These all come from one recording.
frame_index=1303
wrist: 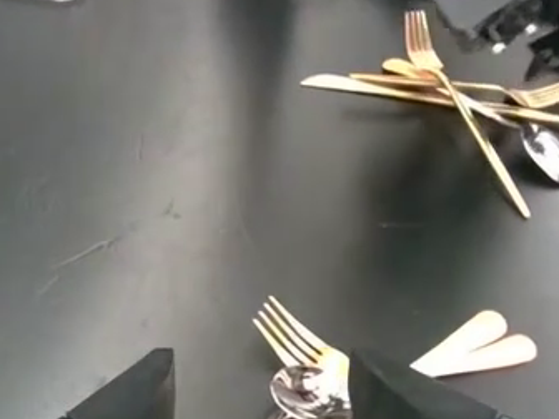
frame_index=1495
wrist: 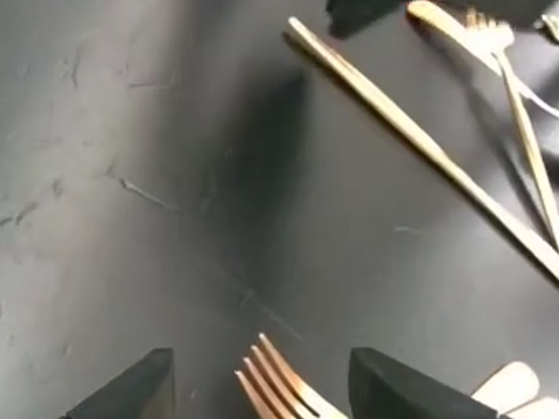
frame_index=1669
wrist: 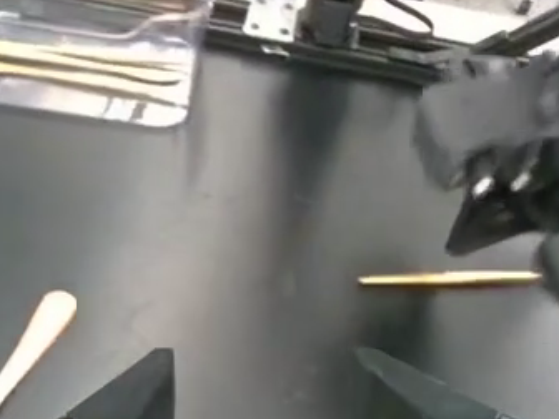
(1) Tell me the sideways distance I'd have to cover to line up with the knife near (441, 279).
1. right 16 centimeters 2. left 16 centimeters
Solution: 1
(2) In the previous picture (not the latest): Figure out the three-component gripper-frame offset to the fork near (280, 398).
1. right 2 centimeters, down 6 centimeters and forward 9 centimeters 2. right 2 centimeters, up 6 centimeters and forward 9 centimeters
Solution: 1
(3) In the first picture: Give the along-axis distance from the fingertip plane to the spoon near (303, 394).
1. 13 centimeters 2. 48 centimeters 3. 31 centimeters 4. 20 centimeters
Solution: 1
